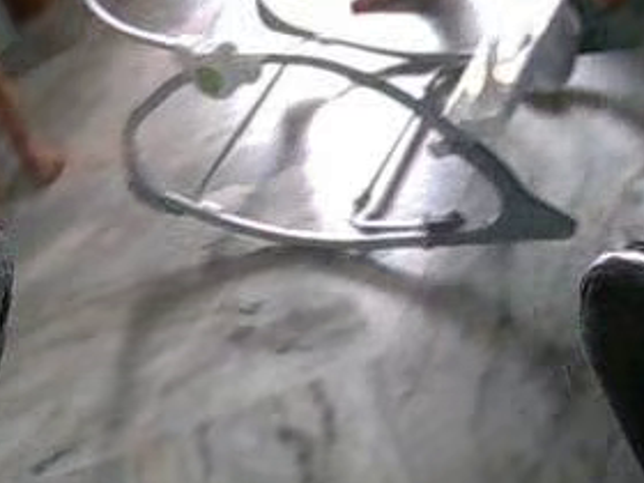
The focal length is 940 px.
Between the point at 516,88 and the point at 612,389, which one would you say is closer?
the point at 612,389

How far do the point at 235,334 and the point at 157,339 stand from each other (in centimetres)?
10.2

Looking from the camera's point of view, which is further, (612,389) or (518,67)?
(518,67)

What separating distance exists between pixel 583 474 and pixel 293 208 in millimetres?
524

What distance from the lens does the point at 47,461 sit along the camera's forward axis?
1034 mm

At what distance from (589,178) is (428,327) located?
0.928ft

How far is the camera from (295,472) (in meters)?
0.94

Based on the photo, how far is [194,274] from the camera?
1.20 metres

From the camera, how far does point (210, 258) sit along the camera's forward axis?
1.21 m

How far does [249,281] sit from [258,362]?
13.4 cm

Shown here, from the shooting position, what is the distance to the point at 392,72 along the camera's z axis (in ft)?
4.60

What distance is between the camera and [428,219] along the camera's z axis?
1122 mm

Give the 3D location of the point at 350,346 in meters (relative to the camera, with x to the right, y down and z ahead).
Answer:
(0.030, 0.115, 1.041)

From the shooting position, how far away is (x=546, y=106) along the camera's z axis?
1.25 m

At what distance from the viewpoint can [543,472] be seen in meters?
0.88

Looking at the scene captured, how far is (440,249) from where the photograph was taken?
1.11 meters

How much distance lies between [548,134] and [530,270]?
9.35 inches

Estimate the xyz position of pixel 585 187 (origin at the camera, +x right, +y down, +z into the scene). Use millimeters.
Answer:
(307, -64, 1127)

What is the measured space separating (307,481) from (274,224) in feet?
1.29

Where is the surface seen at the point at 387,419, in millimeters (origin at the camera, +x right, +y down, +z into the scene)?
(64, 179, 958)
